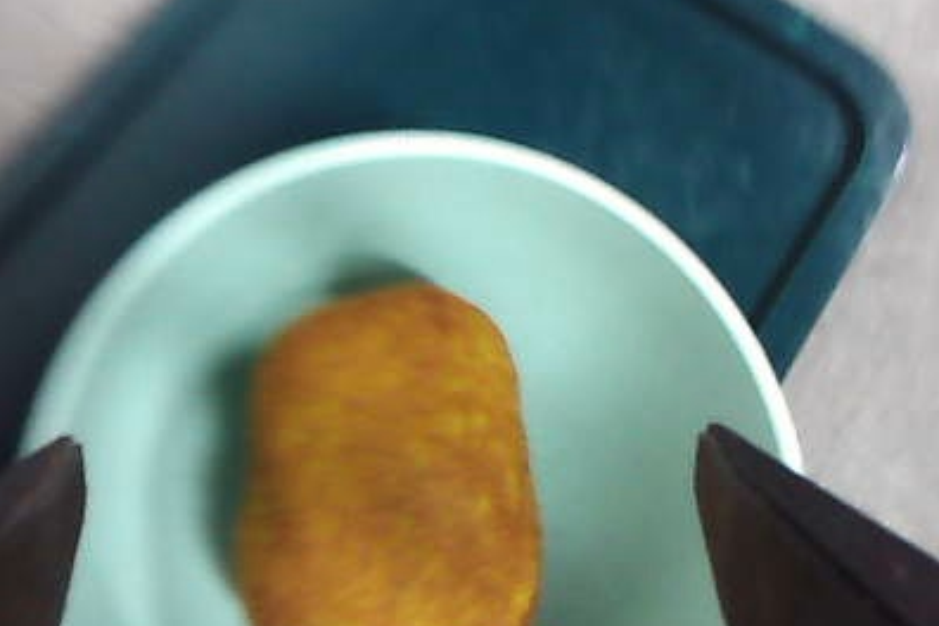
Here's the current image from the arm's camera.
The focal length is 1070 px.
gripper-frame in-plane gripper move to the yellow-brown fruit: left: 0.2 cm; down: 3.8 cm
forward reach from the jaw tips to the yellow-brown fruit: 4.6 cm
